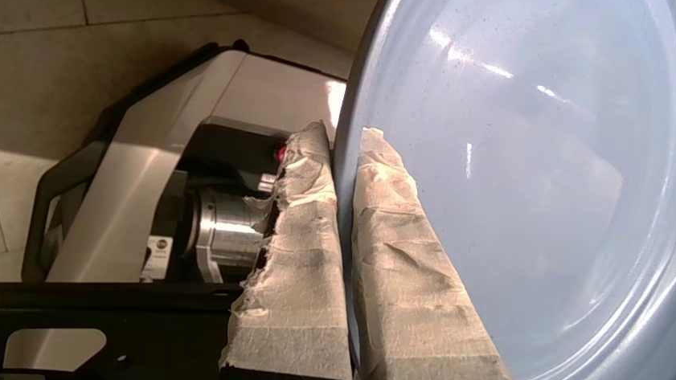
Input: distance from camera to the surface at 151,199, in cm? Format: JSON
Output: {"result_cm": 63.1}
Input: which of the surface at 675,345 and the surface at 83,8 does the camera see from farther away
Format: JSON
Output: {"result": "surface at 83,8"}
Input: depth check: the surface at 22,10 beyond the surface at 674,335? Format: JSON
Output: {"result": true}
Input: Say which is nearer to the lens: the dish at 567,145 or the surface at 132,121. Format: JSON
Output: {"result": "dish at 567,145"}
Input: From where this photo was taken, how far away is the surface at 495,298, in cm? Format: JSON
Output: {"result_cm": 18.1}
Input: Estimate the true distance between the surface at 495,298 and the dish at 567,145. Report lengths in cm. Format: JSON
Output: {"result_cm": 5.7}
